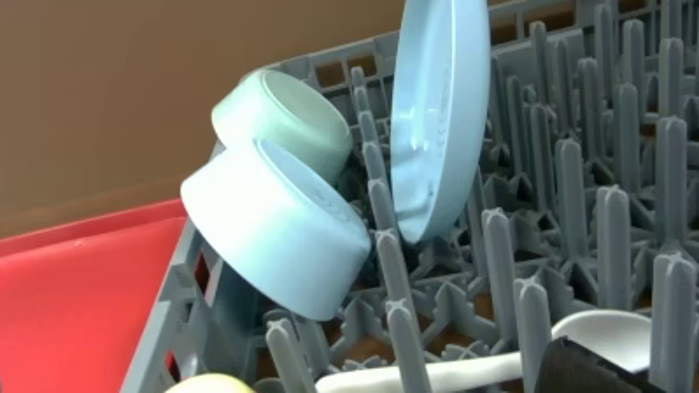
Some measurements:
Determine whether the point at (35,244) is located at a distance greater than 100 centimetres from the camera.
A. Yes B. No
B
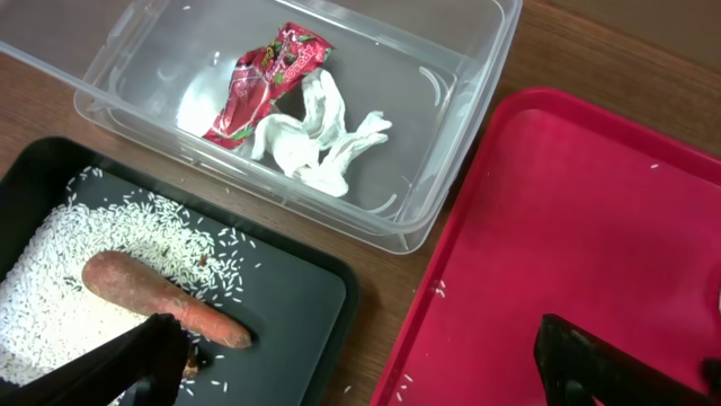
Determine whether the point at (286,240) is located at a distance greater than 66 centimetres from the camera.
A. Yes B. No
B
